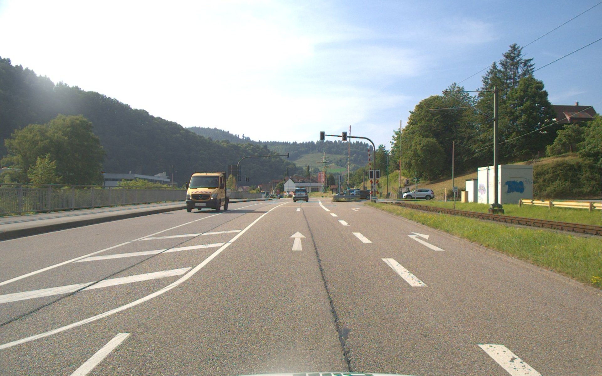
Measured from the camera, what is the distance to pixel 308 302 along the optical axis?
6530 millimetres

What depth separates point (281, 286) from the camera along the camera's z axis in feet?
24.8

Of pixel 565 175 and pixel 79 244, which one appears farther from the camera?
pixel 565 175

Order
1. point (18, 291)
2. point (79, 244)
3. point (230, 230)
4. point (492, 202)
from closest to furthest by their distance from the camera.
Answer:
point (18, 291) < point (79, 244) < point (230, 230) < point (492, 202)

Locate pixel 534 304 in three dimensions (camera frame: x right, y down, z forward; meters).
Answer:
(2.92, 1.45, 6.47)

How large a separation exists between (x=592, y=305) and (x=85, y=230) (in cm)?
1480

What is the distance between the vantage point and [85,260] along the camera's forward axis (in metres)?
9.87

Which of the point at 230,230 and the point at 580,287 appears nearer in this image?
the point at 580,287

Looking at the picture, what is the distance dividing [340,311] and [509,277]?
146 inches

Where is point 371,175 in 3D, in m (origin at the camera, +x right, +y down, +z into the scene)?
(5.91, -0.80, 45.90)

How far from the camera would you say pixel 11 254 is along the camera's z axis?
10615 mm

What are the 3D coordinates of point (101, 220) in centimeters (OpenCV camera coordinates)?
(-827, 136, 2046)

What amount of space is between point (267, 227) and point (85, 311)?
12.4 meters

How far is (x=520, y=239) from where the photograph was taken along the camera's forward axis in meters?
10.9

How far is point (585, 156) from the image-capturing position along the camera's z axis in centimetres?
7486

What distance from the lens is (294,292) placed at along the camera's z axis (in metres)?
7.14

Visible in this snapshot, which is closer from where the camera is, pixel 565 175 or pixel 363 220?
pixel 363 220

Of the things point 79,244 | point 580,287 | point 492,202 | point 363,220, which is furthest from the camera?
point 492,202

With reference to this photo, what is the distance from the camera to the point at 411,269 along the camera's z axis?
9.11 meters

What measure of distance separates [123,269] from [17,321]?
3304 millimetres

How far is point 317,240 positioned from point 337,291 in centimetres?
657

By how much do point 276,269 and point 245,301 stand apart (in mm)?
2503

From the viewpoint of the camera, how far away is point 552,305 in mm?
6411
